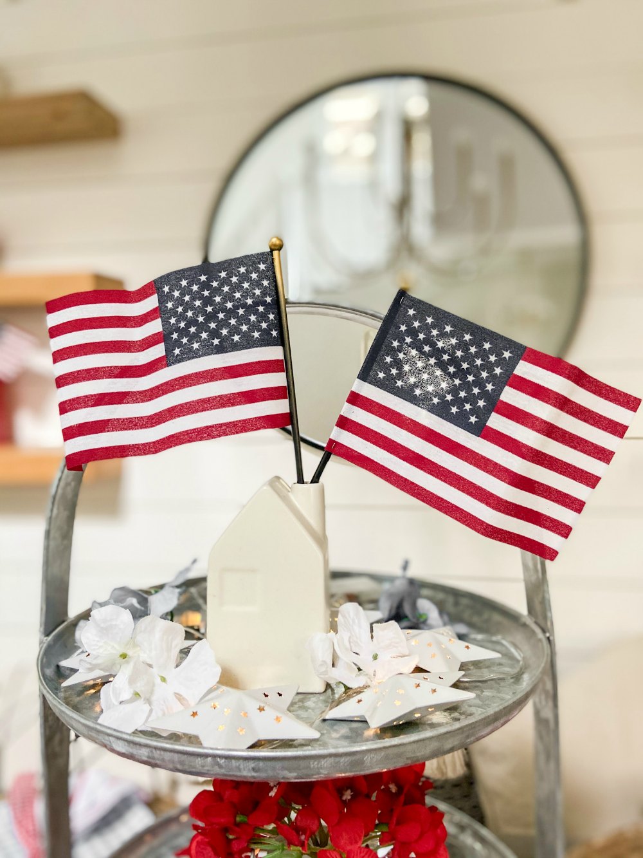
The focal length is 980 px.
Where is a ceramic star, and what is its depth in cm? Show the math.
Pixel: (238, 718)
Edge pixels: (146, 725), (316, 730)
Size in the image = √((316 - 146)² + (730 - 725)²) = 170 px
Actual size ≈ 8.8 cm
Depth = focal length · actual size / size in the image = 980 · 8.8 / 170 = 50.7 cm
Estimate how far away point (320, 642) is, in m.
0.55
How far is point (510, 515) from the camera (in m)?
0.59
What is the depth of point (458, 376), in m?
0.59
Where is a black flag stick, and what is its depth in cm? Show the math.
Pixel: (287, 355)
Edge pixels: (275, 235), (301, 482)
Size in the image = √((301 - 275)² + (482 - 235)²) = 248 px
Actual size ≈ 15.1 cm
Depth = focal length · actual size / size in the image = 980 · 15.1 / 248 = 59.7 cm
